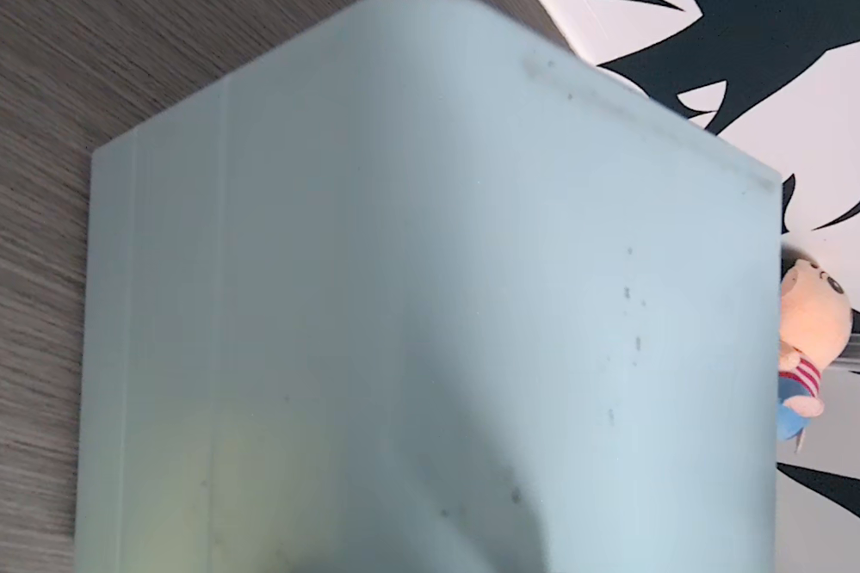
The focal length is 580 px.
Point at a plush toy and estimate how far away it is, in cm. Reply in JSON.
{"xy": [814, 331], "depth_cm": 55.6}
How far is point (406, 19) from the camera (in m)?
0.077
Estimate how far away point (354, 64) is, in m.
0.080
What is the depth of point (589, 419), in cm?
9.7
